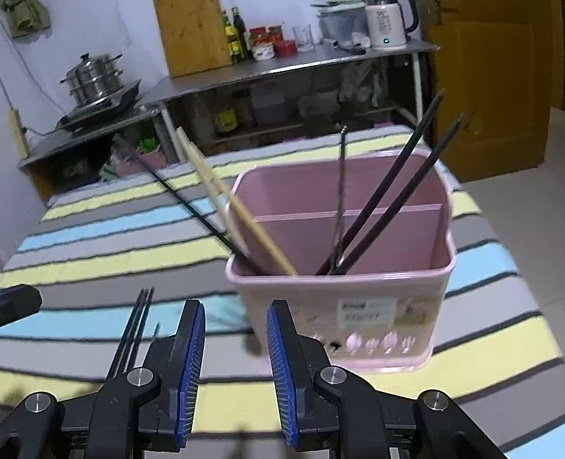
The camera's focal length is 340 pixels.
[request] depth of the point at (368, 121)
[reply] 141.5 cm
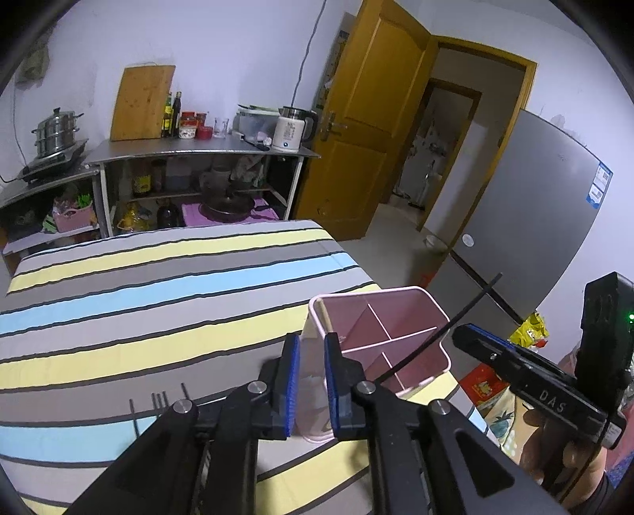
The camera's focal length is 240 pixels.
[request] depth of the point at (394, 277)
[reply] 186.9 cm
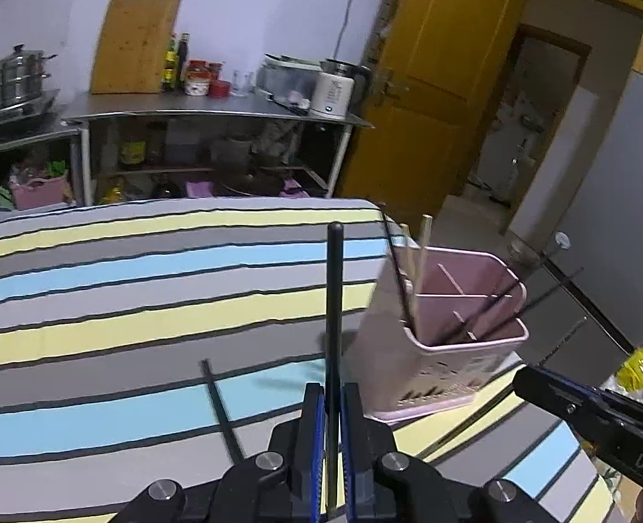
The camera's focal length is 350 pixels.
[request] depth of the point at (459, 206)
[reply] 314.0 cm
